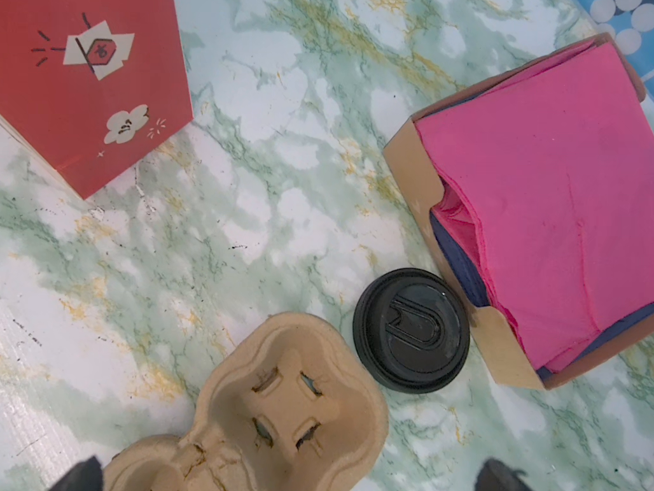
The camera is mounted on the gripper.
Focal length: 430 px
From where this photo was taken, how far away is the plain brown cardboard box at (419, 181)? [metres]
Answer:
about 0.341 metres
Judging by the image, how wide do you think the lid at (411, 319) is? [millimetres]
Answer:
about 89 millimetres
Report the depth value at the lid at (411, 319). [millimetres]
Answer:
about 330 millimetres
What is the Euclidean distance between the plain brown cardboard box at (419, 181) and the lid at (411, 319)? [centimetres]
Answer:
about 10.2 centimetres
